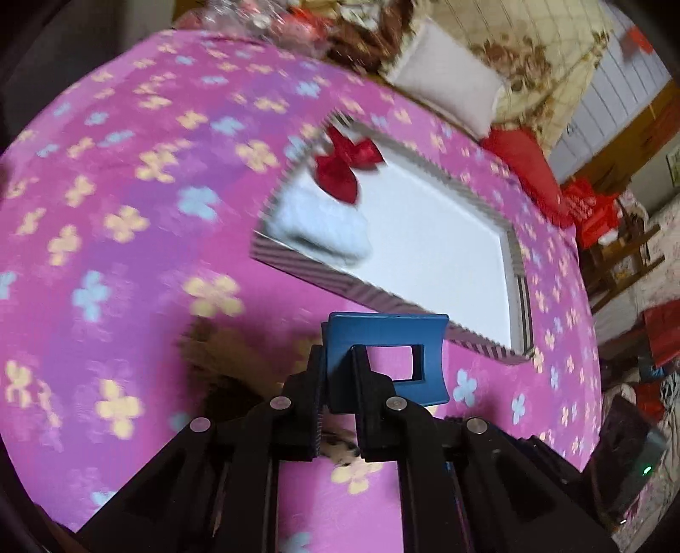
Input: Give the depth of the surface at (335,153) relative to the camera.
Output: ~26.3 centimeters
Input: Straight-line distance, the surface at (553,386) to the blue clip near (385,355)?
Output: ~34.8 centimeters
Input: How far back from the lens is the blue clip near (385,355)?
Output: ~21.4 centimeters
